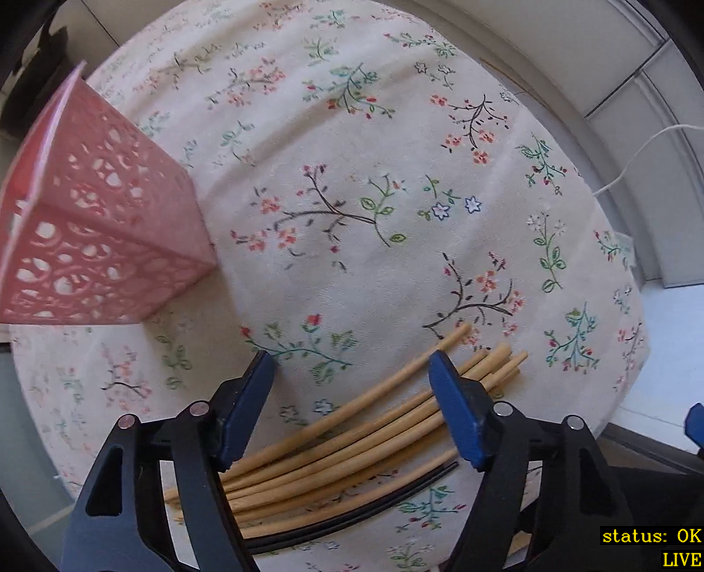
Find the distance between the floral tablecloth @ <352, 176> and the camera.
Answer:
Roughly 125 millimetres.
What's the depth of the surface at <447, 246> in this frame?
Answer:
Roughly 124 millimetres.
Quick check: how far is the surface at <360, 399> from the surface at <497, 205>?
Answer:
Roughly 121 millimetres.
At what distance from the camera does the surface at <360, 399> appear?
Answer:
Roughly 118 millimetres.
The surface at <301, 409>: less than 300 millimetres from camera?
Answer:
Yes.
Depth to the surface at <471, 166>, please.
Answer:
Roughly 126 millimetres.
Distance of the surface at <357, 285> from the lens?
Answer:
Roughly 122 millimetres.
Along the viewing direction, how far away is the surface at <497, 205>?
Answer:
Roughly 125 millimetres.
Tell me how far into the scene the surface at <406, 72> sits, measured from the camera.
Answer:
Roughly 128 millimetres.
